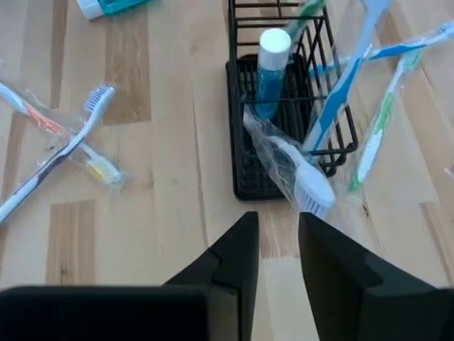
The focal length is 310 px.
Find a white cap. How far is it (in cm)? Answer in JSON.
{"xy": [275, 41], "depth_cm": 21.9}
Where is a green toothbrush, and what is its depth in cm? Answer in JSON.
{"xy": [408, 62], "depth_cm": 33.4}
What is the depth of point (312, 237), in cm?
8.5
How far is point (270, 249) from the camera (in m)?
0.26
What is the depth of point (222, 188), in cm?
28.2
